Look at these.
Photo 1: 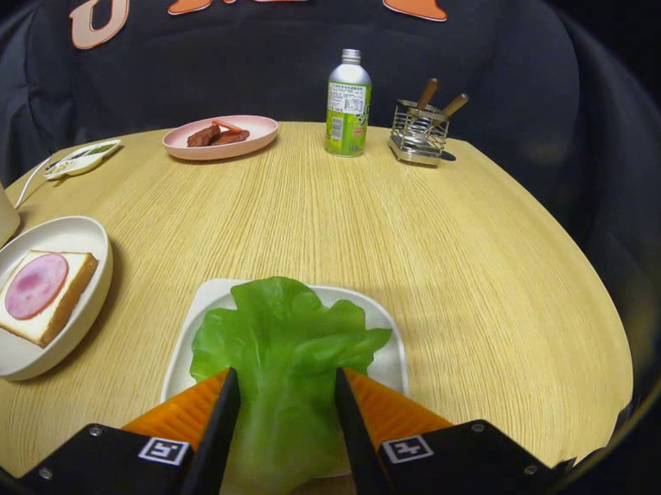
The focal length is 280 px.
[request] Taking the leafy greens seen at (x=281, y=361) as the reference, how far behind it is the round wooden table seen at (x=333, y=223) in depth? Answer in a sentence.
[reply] The round wooden table seen at (x=333, y=223) is 0.146 m farther back.
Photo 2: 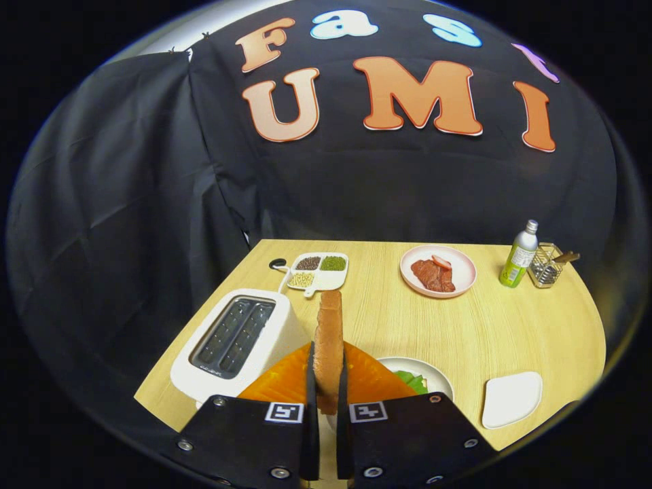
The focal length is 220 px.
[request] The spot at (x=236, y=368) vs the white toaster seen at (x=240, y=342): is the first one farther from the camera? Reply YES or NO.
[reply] NO
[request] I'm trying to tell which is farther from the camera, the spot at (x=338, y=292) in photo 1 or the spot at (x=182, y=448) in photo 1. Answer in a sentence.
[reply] The spot at (x=338, y=292) in photo 1 is farther.
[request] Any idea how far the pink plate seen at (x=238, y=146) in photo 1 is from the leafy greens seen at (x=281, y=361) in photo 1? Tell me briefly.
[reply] Close to 0.347 m.
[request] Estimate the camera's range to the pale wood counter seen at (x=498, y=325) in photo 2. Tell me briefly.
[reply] About 0.326 m.
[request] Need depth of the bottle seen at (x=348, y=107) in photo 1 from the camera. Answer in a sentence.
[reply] I'd estimate 0.349 m.
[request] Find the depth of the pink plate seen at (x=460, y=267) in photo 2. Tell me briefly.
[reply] About 0.503 m from the camera.
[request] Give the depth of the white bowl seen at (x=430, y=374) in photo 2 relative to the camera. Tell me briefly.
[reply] 0.263 m or so.
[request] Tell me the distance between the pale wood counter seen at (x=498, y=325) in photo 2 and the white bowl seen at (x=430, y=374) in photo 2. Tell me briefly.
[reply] Looks like 0.208 m.
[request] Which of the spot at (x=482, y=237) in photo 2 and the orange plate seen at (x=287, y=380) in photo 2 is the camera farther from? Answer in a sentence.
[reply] The spot at (x=482, y=237) in photo 2, it's more distant.
